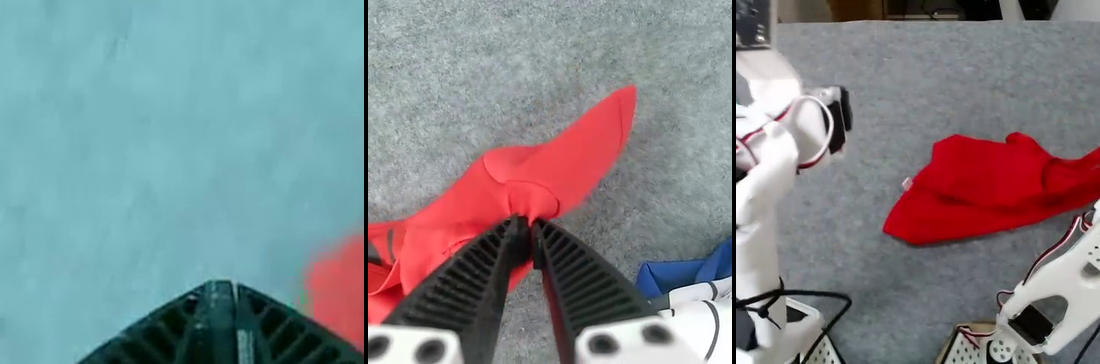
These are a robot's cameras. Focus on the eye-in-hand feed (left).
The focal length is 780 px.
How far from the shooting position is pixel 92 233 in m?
0.43

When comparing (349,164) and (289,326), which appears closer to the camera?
(289,326)

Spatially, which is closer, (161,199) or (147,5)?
(161,199)

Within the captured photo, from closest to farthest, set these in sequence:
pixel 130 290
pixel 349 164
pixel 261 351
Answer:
pixel 261 351 → pixel 130 290 → pixel 349 164

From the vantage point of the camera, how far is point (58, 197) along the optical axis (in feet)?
1.43

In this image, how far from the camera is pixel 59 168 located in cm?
44.4

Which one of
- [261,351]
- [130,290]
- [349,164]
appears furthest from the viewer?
[349,164]

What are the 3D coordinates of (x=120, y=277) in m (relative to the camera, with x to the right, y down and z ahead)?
(-0.032, 0.050, 0.416)

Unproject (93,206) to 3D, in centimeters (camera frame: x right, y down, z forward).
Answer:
(-4.8, 1.3, 43.5)

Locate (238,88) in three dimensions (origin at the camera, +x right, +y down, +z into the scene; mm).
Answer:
(36, -58, 489)

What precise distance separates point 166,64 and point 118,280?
5.83 inches

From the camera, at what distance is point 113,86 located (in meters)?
0.48

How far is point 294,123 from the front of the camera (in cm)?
48.1

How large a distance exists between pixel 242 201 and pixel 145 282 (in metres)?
0.07

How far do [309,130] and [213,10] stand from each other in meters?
0.11

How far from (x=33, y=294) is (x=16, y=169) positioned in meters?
0.07

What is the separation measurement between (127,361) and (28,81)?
14.85 inches

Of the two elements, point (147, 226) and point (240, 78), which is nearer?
point (147, 226)

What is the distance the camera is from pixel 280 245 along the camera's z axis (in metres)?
0.44

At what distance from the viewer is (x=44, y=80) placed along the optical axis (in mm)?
473

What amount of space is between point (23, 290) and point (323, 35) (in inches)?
10.20

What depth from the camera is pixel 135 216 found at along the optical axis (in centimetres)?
43.5

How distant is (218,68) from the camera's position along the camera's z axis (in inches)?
19.50
